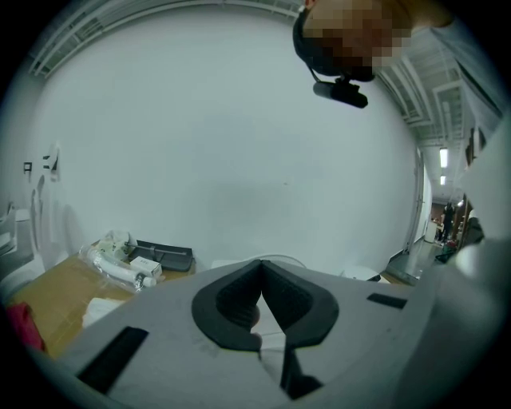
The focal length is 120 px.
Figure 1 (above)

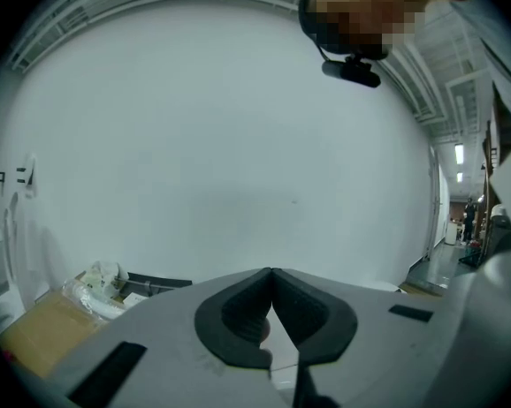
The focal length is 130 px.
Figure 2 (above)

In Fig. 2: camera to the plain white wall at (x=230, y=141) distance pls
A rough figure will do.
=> 42 centimeters.
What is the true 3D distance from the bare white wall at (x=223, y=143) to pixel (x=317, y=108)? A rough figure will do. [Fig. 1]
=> 55 centimeters.
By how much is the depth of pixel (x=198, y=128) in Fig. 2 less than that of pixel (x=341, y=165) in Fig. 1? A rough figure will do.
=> 19 centimeters.
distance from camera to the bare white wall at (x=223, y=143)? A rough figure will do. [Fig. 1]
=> 45 centimeters.
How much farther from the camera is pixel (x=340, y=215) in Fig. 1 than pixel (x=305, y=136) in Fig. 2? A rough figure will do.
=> 15 centimeters.
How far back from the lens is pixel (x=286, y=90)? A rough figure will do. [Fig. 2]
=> 44 centimeters.
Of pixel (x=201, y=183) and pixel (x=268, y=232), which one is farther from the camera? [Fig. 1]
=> Pixel (x=268, y=232).
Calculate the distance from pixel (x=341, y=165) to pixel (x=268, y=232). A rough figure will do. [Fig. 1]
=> 55 centimeters.
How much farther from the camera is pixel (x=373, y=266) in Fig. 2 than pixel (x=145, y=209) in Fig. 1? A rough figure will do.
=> 22 centimeters.
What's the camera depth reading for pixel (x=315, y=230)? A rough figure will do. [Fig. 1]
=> 59 centimeters.
